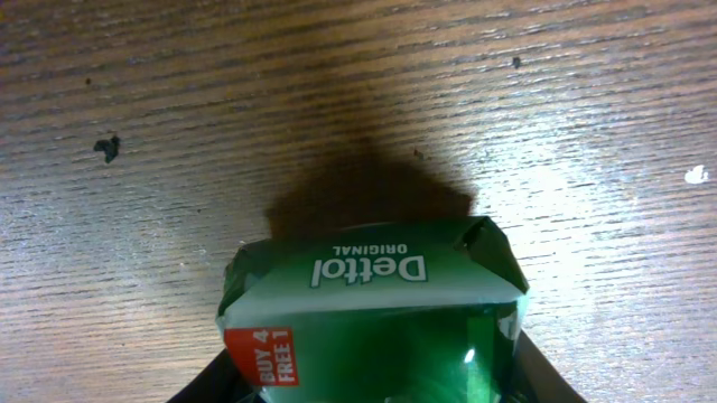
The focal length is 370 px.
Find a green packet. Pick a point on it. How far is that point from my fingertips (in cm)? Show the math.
Where the fingertips would meet: pixel (354, 333), depth ≈ 9.5 cm
Green packet: pixel (372, 314), depth ≈ 6.0 cm
Ahead = object depth − fingertip depth = 6.0 − 9.5 = -3.5 cm
Right of the fingertips ≈ 0.3 cm
Down from the fingertips ≈ -1.6 cm
Straight-line distance = √(ahead² + right² + down²) = √((-3.5)² + 0.3² + (-1.6)²) = 3.9 cm
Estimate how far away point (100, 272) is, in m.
0.090
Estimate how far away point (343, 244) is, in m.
0.073
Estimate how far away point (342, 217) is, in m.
0.082
